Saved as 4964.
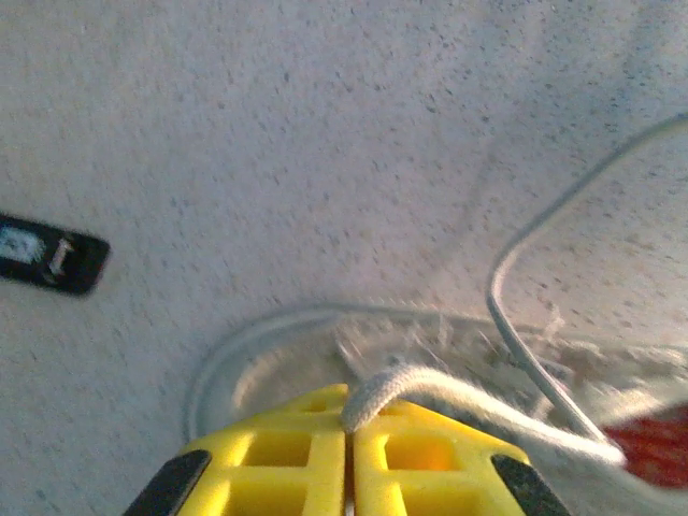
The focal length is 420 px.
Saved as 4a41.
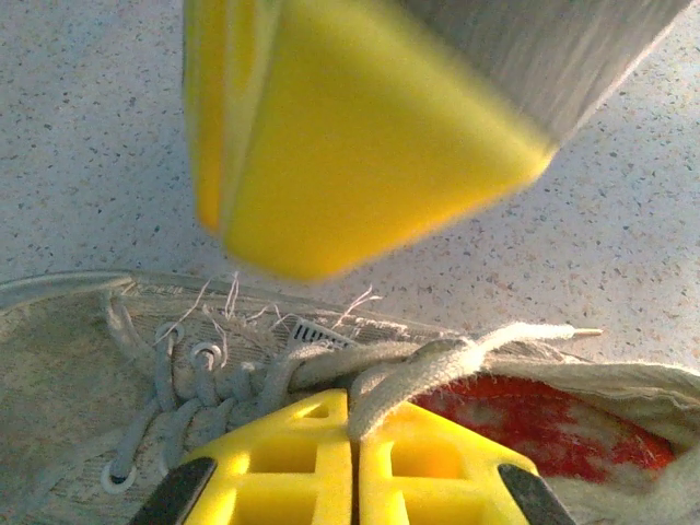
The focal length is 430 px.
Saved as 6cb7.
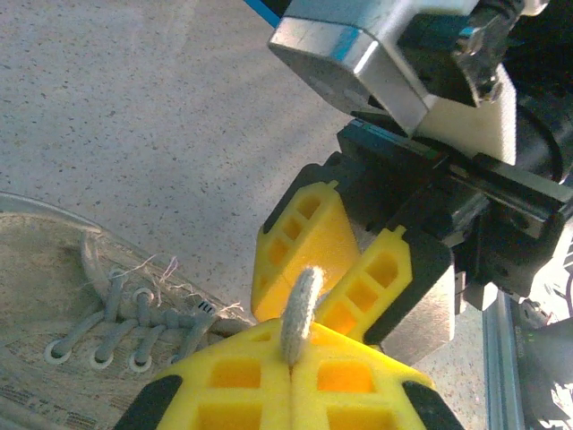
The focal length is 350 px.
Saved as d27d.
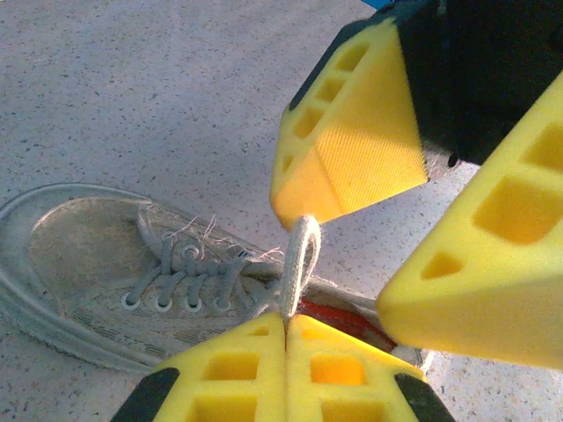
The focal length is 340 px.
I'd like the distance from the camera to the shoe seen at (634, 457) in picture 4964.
Its depth is about 4.9in.
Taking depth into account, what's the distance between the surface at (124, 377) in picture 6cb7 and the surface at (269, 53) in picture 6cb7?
Close to 19.2in.
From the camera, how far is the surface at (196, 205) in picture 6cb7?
Roughly 10.8in.
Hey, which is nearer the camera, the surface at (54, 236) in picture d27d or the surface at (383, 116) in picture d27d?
The surface at (383, 116) in picture d27d, it seems.
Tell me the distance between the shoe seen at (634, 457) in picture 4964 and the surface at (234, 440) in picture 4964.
Best guess: 4.9in.
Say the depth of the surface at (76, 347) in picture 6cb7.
Roughly 5.4in.
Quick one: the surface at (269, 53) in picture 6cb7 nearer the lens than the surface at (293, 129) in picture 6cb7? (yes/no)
No.
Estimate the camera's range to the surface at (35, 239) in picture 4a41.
Maybe 7.9in.
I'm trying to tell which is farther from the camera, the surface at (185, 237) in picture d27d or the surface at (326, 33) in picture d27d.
the surface at (326, 33) in picture d27d
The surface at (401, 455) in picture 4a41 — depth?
2.8in or so.
